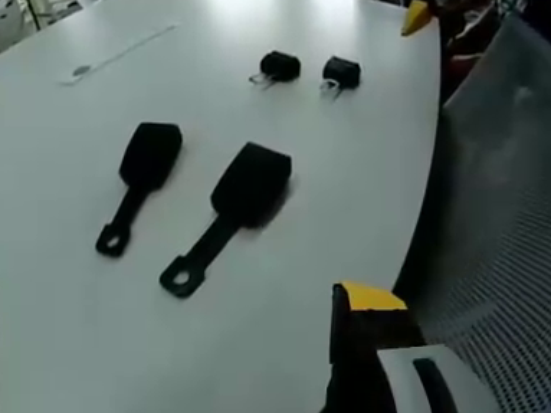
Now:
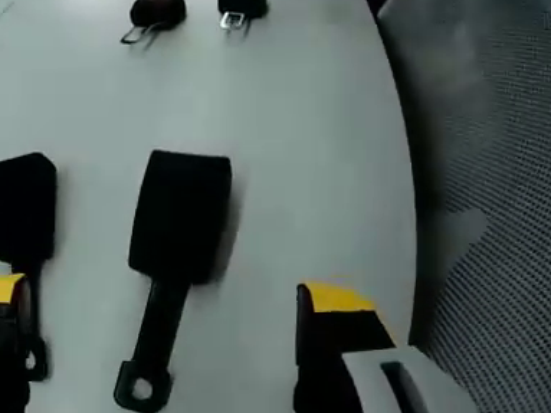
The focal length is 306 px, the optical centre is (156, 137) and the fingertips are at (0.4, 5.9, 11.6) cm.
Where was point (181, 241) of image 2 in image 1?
[247, 191]
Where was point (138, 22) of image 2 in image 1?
[265, 70]
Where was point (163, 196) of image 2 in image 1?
[245, 165]
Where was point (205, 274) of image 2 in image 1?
[253, 221]
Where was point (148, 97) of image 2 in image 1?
[256, 118]
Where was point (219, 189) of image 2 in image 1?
[280, 170]
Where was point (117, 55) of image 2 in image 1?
[243, 88]
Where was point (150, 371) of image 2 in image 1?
[193, 266]
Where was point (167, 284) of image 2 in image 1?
[228, 216]
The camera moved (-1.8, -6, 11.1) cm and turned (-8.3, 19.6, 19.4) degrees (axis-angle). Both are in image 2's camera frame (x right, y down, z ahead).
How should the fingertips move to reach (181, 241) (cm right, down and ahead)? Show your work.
In image 1: (247, 191)
Lens distortion: small
Corrected for the turn = (247, 191) rotated by (8.3, -19.6, -19.4) degrees = (146, 131)
Disparity in y = 131 − 241 = -110 px
Pixels from centre = 131 − 137 = -6 px
Depth = (focal length × move down − pixels from centre × move ahead) ÷ disparity = (306 × (-6) − (-6) × 11.1) ÷ (-110) = (-1836 − (-66.6)) ÷ (-110) = -1769.4 ÷ (-110) = 16.1 cm
Right of the camera ≈ 1.4 cm
Down from the camera ≈ 5.8 cm
Offset = (right, down, depth) − fingertips = (1.4, 5.8, 16.1) − (0.4, 5.9, 11.6) = (1.0, -0.1, 4.5) cm
Between the fingers? no
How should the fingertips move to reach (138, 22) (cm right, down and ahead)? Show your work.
In image 1: (265, 70)
Lens distortion: too large to triangulate
Depth by eye ≈ 30.8 cm
Right of the camera ≈ -1.8 cm
Down from the camera ≈ -12.2 cm
Offset = (right, down, depth) − fingertips = (-1.8, -12.2, 30.8) − (0.4, 5.9, 11.6) = (-2.2, -18.1, 19.2) cm
Between the fingers? no
